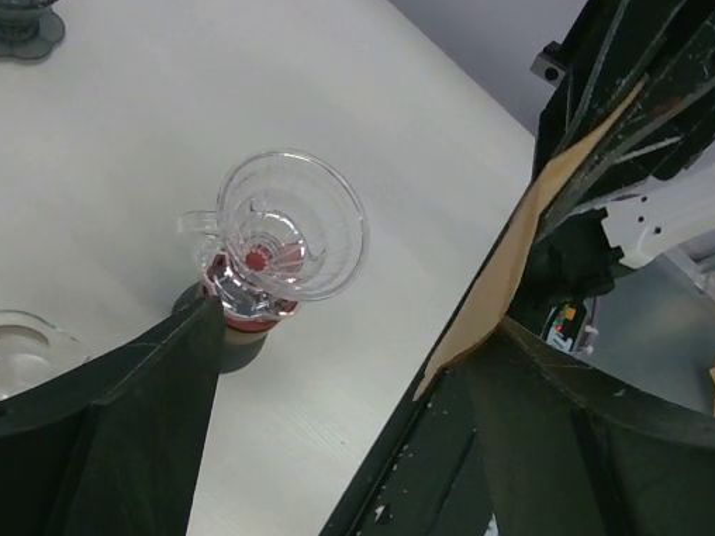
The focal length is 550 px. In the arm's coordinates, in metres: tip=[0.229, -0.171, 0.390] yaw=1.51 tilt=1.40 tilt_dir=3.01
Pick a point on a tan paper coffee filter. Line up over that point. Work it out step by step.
Tan paper coffee filter: at (490, 296)
Going straight down, the gripper lands at: (168, 472)
Error right in the picture ≈ 0.027 m
Error up in the picture ≈ -0.002 m
Picture right, in the arm's axes = (cos(yaw), sin(yaw)) = (cos(1.51), sin(1.51)) = (0.061, 0.998)
Picture up, in the arm's axes = (-sin(yaw), cos(yaw)) = (-0.998, 0.061)
Move = error right × picture right + error up × picture up = 0.027 × (0.061, 0.998) + (-0.002) × (-0.998, 0.061) = (0.004, 0.027) m
Goal = tip + move = (0.229, -0.171) + (0.004, 0.027) = (0.233, -0.144) m
Length of the move = √(0.004² + 0.027²) = 0.027 m
Lined up already (within 0.02 m)? 0.027 ≥ 0.02, so no
